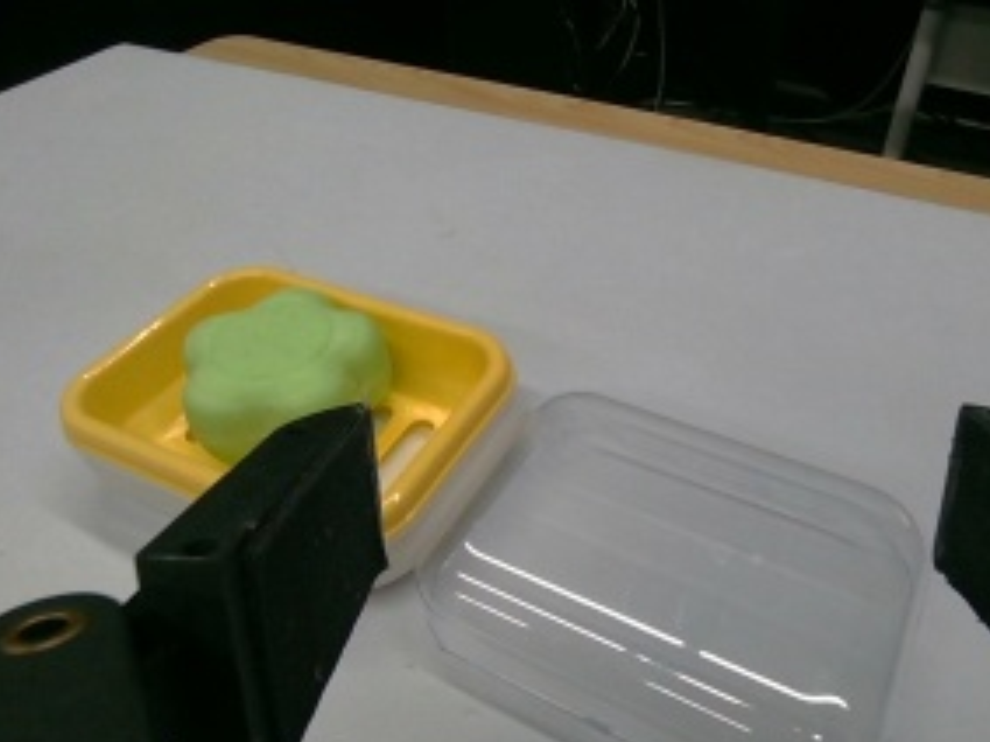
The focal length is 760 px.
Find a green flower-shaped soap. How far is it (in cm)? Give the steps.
Pixel: (288, 358)
Edge pixels: (184, 404), (376, 327)
Span in the image = sqrt((376 - 184)^2 + (404 - 327)^2) = 207 px
True span ≈ 6.1 cm
Distance = focal length * true span / span in the image = 760 * 6.1 / 207 = 22.4 cm
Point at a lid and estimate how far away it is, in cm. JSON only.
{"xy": [673, 579], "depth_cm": 22.8}
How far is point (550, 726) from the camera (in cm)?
19.9
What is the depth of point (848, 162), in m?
0.44
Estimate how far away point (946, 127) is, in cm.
178.1
